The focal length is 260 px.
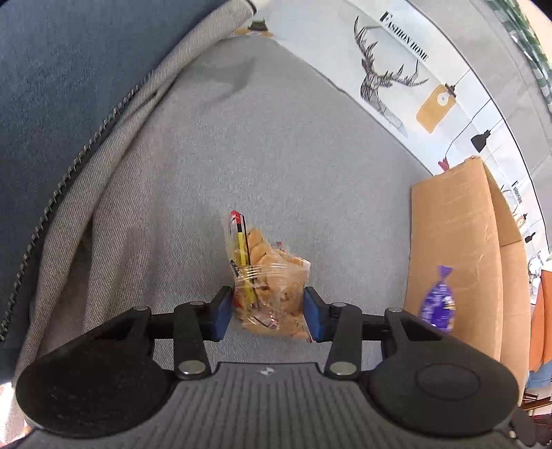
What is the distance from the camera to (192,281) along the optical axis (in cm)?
17.5

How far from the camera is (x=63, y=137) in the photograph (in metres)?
0.099

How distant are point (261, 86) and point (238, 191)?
14.2cm

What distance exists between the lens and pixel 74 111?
9.5cm

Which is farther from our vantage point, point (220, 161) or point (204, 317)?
point (220, 161)

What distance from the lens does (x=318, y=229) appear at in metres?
0.246

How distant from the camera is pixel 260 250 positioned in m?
0.142

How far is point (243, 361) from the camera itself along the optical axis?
0.570 feet

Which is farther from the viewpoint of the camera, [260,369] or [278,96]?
[278,96]

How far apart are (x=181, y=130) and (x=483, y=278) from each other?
32.6cm

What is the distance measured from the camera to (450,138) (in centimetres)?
46.4

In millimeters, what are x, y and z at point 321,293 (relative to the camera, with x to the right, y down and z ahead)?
(47, 56, 226)

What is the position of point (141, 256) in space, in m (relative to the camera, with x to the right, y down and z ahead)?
(-0.082, 0.016, 0.150)

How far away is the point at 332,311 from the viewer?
0.102 meters

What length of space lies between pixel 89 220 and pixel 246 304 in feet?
0.365

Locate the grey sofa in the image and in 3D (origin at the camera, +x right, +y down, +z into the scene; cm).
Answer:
[242,155], at (-2.5, -6.9, 22.7)

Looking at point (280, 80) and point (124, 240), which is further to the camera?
point (280, 80)

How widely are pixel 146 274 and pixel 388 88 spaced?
51.0 cm
